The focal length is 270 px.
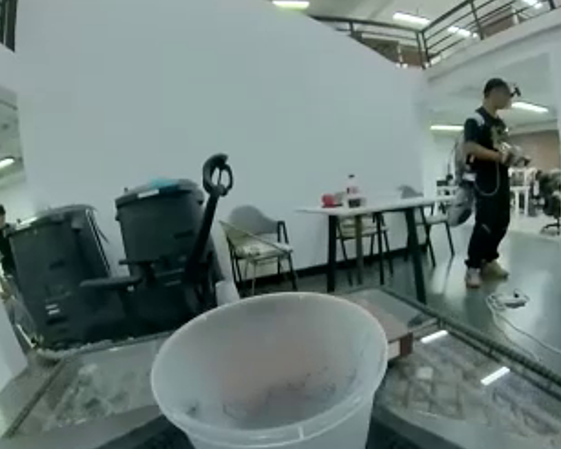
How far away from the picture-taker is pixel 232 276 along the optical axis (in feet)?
7.664

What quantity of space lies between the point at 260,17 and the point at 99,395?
10.031ft

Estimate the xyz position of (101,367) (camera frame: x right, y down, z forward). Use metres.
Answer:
(-0.292, 0.221, 0.360)

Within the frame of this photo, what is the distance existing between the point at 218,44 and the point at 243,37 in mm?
247

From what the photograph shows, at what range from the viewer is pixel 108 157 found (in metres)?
2.149

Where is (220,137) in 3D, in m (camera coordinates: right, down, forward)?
(-0.516, -0.760, 2.375)

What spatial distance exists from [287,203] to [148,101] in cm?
151.5

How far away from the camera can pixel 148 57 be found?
2.181 metres

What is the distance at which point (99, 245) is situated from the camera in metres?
1.828

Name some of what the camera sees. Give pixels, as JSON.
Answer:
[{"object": "translucent plastic cup", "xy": [273, 420]}]

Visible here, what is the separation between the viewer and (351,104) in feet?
8.965

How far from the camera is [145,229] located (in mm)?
1616

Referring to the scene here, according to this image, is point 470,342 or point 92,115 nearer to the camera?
point 470,342

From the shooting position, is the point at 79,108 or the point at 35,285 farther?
the point at 79,108

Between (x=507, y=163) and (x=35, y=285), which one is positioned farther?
(x=507, y=163)

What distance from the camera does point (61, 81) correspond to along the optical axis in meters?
2.009

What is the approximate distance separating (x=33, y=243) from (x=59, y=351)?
0.766m

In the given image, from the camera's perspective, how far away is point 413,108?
302.3cm
